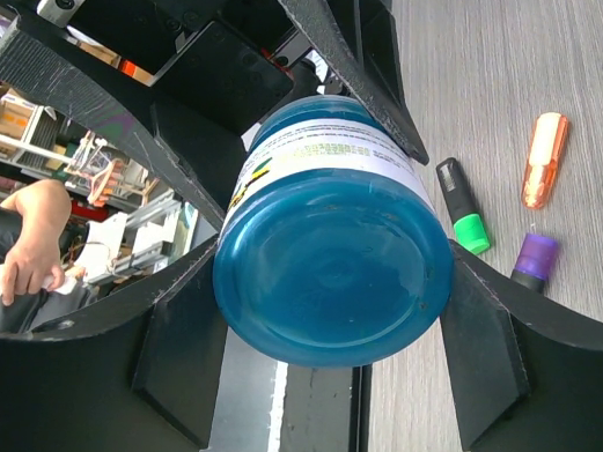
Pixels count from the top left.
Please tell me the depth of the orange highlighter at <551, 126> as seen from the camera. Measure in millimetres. Looks like 386 millimetres.
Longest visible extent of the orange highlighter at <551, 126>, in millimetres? Estimated 85 millimetres.
